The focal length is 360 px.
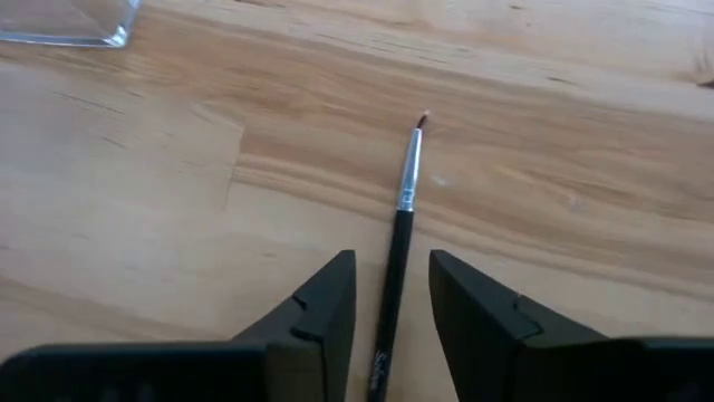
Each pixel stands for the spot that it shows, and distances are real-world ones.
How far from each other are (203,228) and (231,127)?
0.125ft

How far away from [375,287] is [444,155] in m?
0.052

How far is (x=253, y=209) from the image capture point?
12.9 centimetres

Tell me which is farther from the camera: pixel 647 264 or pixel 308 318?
pixel 647 264

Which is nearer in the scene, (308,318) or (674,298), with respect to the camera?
(308,318)

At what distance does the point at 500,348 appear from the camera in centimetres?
6.4

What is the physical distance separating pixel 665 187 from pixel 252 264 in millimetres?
147

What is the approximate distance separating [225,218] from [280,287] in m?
0.031

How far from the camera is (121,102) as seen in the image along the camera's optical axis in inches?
5.37

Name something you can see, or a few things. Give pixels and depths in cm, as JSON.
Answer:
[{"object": "thin liner", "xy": [398, 233], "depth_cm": 12.4}]

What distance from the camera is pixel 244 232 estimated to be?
0.127 m

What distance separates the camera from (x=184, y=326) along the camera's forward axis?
122mm

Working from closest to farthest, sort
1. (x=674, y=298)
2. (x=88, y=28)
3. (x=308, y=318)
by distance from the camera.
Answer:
(x=308, y=318) → (x=674, y=298) → (x=88, y=28)

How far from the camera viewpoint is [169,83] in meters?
0.137

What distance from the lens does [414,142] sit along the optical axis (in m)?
0.131

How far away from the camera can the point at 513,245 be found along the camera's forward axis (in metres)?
0.124

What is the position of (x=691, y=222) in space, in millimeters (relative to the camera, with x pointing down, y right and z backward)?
(7, 113, -124)

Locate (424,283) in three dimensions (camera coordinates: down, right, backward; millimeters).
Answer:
(27, 20, -123)
